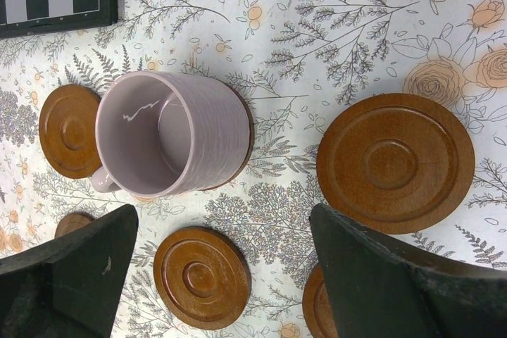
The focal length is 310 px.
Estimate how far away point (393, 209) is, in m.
0.239
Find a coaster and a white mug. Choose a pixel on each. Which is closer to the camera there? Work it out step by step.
Coaster: at (395, 162), depth: about 23.6 cm
White mug: at (173, 135), depth: about 30.4 cm
Compare the depths: 23.6 < 30.4
Closer: coaster
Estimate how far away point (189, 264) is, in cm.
32.1
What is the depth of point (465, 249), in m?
0.232
